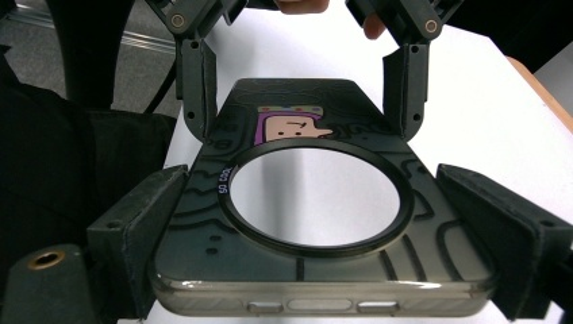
The z-distance from the camera to the spot at (227, 51) is 29.0 cm.
The camera is separated from the phone case at pixel (223, 254) by 6.5 cm.
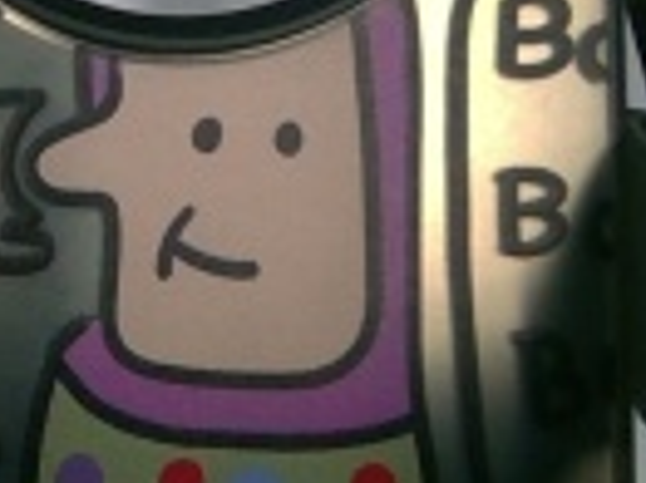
The z-distance from the camera to the spot at (165, 150) is 8.5 cm.
The camera is separated from the spot at (451, 416) by 9.1 cm.
